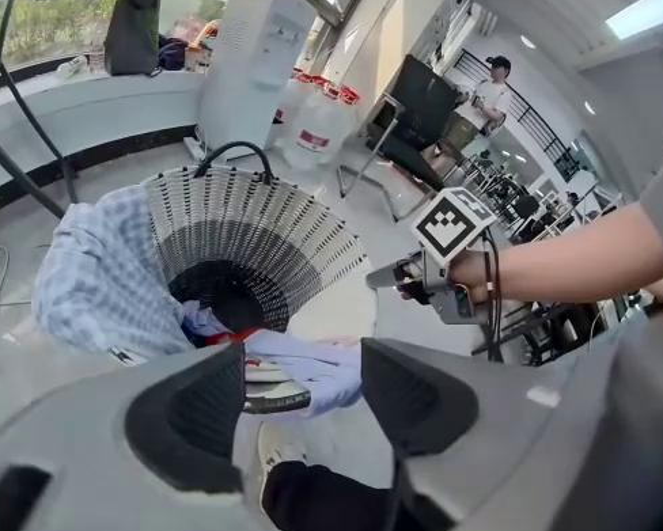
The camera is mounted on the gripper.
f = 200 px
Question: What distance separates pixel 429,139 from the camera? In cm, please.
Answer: 122.2 centimetres.

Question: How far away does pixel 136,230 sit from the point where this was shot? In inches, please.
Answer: 8.5 inches.

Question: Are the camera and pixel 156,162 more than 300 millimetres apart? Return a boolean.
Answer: True

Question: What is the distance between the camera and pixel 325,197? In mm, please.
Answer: 1174 millimetres.

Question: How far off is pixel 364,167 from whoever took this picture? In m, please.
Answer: 1.098 metres.

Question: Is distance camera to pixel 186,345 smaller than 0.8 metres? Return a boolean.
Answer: True

